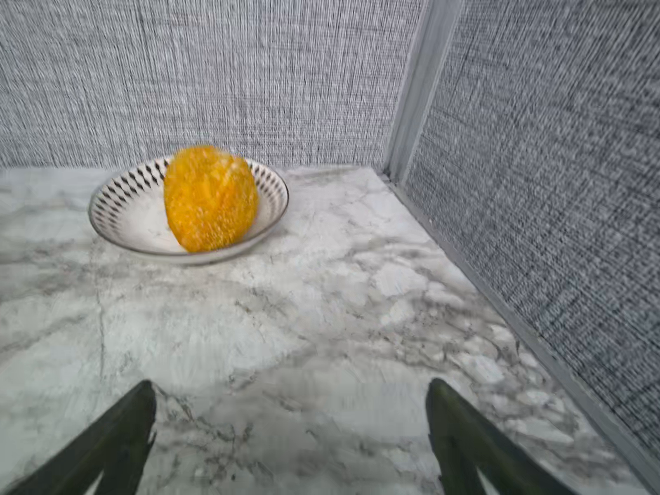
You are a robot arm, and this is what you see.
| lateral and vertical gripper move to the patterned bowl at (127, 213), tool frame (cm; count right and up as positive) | [-18.6, -2.5] |
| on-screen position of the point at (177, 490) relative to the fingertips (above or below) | below |
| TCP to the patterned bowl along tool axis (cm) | 22.5 |
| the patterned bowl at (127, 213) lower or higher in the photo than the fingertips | higher |
